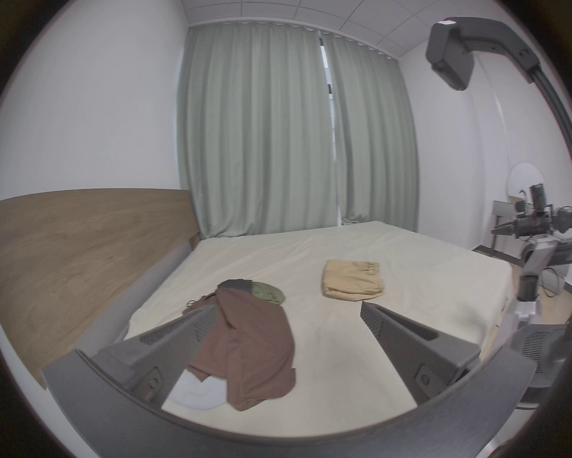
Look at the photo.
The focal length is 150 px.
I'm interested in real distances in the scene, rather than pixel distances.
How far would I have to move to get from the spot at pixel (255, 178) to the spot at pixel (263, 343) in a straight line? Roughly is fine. around 129 centimetres
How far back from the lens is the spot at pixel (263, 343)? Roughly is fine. around 32 centimetres
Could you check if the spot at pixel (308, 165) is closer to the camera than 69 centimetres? no
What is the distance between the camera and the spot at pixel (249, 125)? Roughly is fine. around 123 centimetres
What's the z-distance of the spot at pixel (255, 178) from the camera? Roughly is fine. around 136 centimetres
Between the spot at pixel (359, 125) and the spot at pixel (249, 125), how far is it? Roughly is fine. around 117 centimetres
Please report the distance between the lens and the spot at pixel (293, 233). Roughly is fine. around 145 centimetres
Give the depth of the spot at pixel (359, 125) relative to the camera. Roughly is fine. around 140 centimetres
